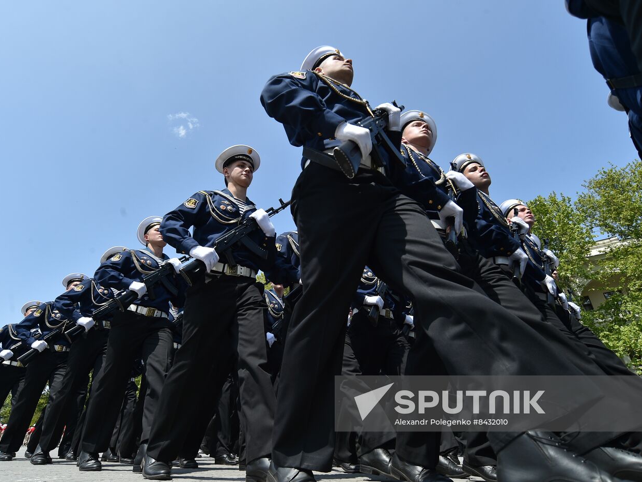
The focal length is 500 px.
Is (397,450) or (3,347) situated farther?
(3,347)

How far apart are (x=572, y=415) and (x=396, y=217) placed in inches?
42.4

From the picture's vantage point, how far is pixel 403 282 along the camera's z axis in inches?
82.6

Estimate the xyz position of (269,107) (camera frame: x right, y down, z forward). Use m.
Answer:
(-0.28, -0.73, 2.69)

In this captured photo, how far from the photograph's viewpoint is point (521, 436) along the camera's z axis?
5.16 feet

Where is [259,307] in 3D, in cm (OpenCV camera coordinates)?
(-48, 52, 388)

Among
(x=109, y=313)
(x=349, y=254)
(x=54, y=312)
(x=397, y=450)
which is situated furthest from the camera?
(x=54, y=312)

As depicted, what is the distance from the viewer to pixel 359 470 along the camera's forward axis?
492 centimetres

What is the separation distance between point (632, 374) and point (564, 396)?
194 centimetres

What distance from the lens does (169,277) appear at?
5875 mm

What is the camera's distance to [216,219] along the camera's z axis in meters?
4.66

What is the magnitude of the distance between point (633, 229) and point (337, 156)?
28649mm

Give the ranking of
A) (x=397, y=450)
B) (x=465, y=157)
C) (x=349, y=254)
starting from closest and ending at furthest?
(x=349, y=254), (x=397, y=450), (x=465, y=157)

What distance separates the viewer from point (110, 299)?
7358 mm

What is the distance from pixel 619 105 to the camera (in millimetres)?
2139

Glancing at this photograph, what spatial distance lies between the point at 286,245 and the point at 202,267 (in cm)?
237

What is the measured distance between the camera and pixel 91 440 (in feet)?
17.1

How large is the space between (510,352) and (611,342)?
941 inches

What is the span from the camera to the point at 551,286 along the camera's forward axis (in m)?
5.38

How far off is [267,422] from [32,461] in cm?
471

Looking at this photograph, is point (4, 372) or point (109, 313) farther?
point (4, 372)

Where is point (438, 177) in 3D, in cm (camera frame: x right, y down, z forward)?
(94, -51, 400)

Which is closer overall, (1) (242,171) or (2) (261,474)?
(2) (261,474)
